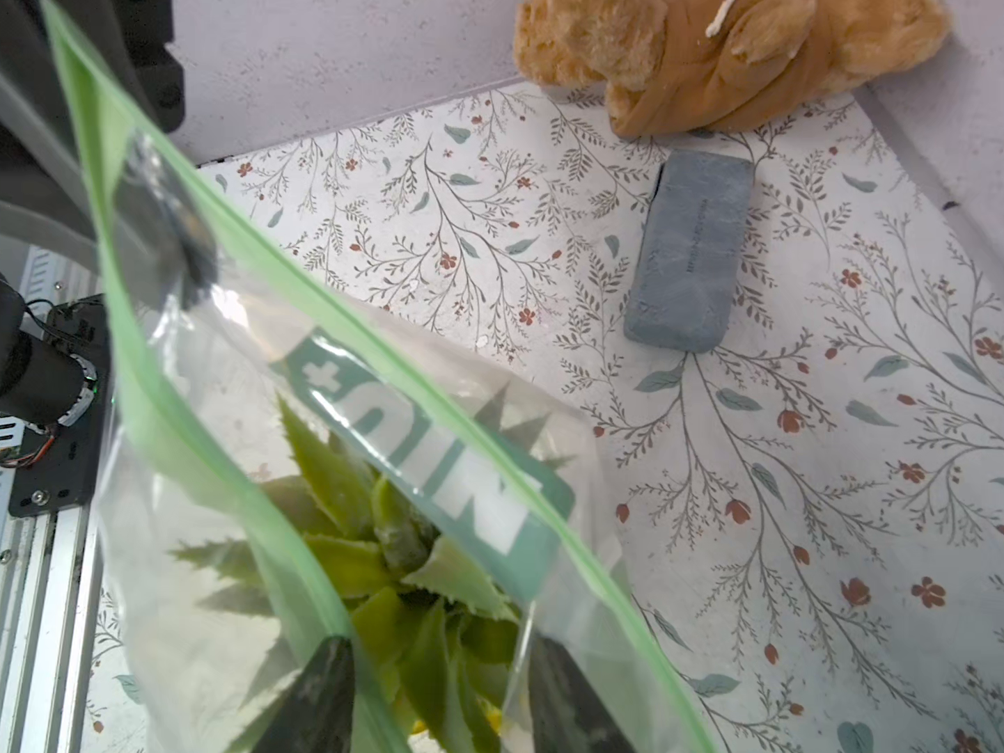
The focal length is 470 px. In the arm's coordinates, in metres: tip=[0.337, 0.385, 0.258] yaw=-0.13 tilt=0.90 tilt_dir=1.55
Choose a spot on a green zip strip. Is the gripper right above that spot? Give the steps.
Green zip strip: at (253, 251)
Spot straight below the gripper: (489, 642)
Gap right in the picture ≈ -0.028 m
Gap up in the picture ≈ 0.063 m
Picture right, in the arm's axes = (cos(yaw), sin(yaw)) = (cos(-0.13), sin(-0.13)) = (0.992, -0.130)
Picture up, in the arm's axes = (-sin(yaw), cos(yaw)) = (0.130, 0.992)
Move = gap right × picture right + gap up × picture up = -0.028 × (0.992, -0.130) + 0.063 × (0.130, 0.992) = (-0.020, 0.066) m
Target = tip + move = (0.337, 0.385) + (-0.020, 0.066) = (0.317, 0.451) m
Distance to move = √((-0.020)² + 0.066²) = 0.069 m
Lined up (within 0.02 m)? 0.069 ≥ 0.02, so no
